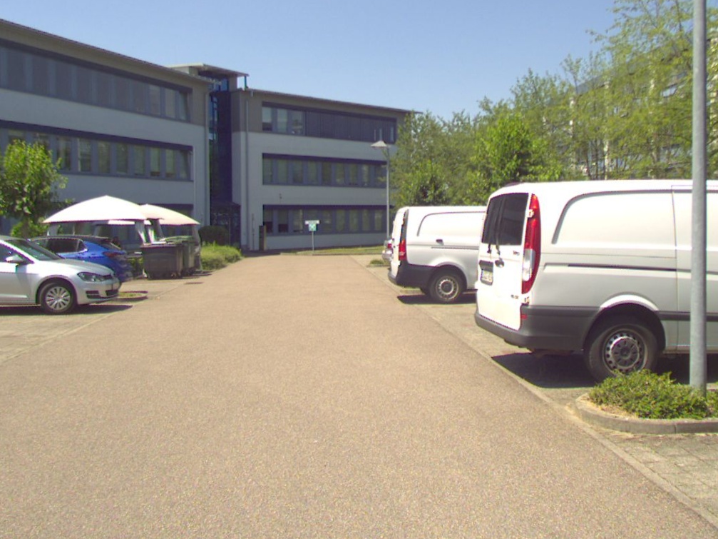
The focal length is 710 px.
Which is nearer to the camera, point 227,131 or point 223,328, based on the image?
point 223,328

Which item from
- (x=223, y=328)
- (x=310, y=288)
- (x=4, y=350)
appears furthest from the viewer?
(x=310, y=288)

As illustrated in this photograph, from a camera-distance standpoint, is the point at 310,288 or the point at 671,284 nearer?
the point at 671,284

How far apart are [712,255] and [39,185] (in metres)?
14.0

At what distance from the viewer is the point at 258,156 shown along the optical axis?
147ft

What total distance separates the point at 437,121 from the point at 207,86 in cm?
1475

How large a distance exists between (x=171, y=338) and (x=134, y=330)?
1.21m

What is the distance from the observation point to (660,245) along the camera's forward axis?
643 centimetres

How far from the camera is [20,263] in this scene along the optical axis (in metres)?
13.0

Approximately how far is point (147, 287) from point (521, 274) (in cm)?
1672

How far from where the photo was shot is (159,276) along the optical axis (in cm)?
2249

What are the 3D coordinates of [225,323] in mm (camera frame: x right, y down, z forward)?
(-2216, 851, 11937)

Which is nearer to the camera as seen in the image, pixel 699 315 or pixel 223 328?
pixel 699 315

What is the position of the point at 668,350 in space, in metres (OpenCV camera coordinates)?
(2.86, 0.72, 6.59)

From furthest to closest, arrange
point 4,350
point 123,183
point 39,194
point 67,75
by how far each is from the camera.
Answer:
point 123,183, point 67,75, point 39,194, point 4,350

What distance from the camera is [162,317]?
12.9m

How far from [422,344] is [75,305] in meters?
7.28

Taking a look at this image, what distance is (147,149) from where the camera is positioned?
36780 mm

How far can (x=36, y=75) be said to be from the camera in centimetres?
3049

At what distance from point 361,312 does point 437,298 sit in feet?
5.34

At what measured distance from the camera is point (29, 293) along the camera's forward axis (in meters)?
13.0

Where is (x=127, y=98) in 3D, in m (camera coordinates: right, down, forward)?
(-11.62, -8.39, 35.44)

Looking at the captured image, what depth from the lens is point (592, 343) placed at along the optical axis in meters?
6.37
